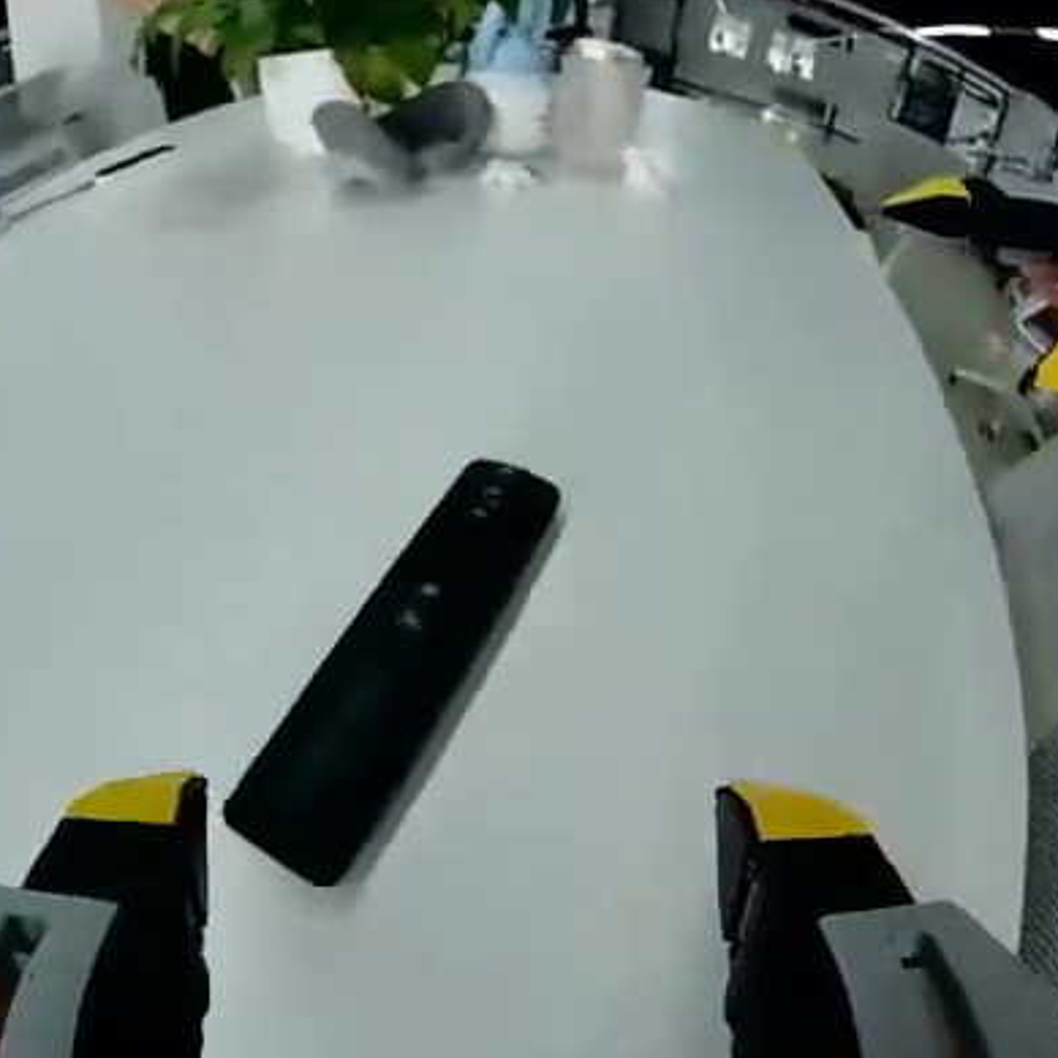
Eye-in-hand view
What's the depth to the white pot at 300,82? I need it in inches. 17.2
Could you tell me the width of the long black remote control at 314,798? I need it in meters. 0.037
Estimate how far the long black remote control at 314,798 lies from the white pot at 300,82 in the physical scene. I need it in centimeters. 59.7
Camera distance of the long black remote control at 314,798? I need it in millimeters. 132
